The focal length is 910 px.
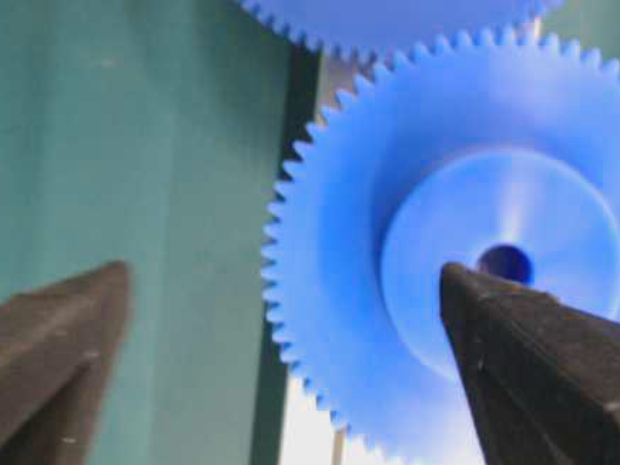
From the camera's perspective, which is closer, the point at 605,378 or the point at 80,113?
the point at 605,378

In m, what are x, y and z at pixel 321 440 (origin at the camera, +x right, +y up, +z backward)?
(0.003, -0.060, -0.263)

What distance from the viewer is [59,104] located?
283 millimetres

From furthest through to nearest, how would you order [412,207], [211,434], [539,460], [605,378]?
[211,434]
[412,207]
[539,460]
[605,378]

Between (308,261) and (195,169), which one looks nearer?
(308,261)

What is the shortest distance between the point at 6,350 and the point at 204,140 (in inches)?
7.20

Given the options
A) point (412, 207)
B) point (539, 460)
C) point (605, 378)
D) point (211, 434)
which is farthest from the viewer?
point (211, 434)

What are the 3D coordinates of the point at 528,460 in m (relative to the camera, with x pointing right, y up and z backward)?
(0.030, -0.031, -0.125)

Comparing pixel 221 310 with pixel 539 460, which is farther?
pixel 221 310

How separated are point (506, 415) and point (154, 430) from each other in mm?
167

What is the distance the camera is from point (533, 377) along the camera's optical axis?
10.8 centimetres

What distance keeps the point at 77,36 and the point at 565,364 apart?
222 mm

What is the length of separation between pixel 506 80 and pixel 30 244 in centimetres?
16.5

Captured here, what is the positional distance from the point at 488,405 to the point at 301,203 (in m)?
0.06

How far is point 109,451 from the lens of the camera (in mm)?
277

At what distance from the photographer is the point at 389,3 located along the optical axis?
0.22 metres

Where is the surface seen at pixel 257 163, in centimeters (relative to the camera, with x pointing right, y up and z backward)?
(-1.6, 2.1, -28.0)

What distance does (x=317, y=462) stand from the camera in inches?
10.37

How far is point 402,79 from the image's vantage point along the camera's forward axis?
180mm

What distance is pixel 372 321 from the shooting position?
0.604ft

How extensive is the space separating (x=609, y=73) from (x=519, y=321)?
0.270 feet

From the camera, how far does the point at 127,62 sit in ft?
0.93

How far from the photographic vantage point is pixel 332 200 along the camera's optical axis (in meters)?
0.18
